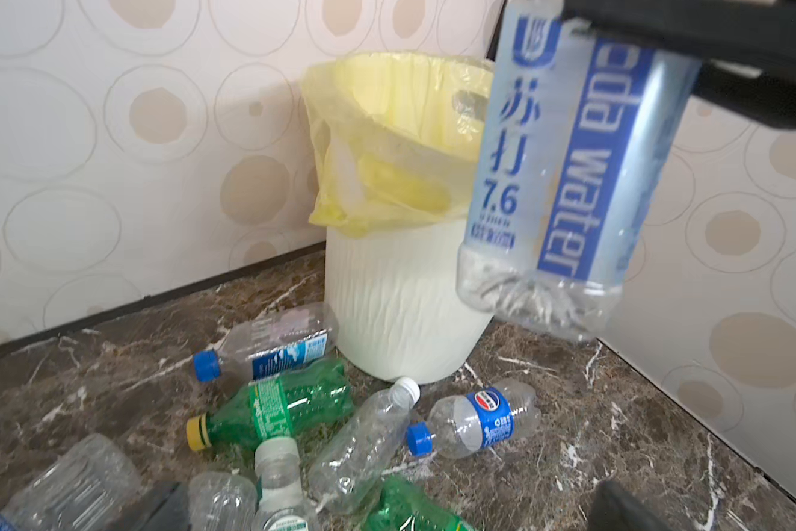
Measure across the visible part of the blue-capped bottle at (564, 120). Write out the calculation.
Physical size ≈ 5.7 cm
Edges: (488, 105), (671, 141)
Size in the image = sqrt((671 - 488)^2 + (141 - 105)^2) = 187 px
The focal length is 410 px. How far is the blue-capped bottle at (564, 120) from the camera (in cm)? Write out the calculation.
Distance from the camera = focal length * physical size / size in the image = 410 * 5.7 / 187 = 12.5 cm
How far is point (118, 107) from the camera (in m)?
0.415
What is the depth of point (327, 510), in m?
0.393
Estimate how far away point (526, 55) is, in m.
0.129
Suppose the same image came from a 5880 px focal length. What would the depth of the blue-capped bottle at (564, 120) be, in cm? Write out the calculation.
Distance from the camera = focal length * physical size / size in the image = 5880 * 5.7 / 187 = 179.2 cm
